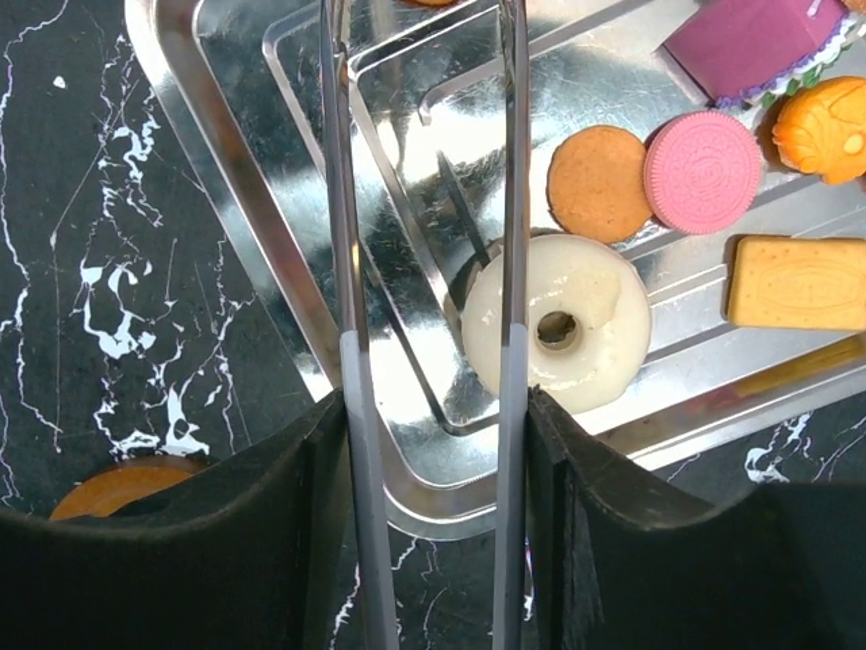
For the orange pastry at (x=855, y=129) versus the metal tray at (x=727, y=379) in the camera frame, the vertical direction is up.
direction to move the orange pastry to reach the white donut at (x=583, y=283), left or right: left
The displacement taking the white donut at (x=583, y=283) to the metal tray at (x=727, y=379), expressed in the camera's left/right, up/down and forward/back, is 2.7 in right, 1.5 in down and 1.6 in forward.
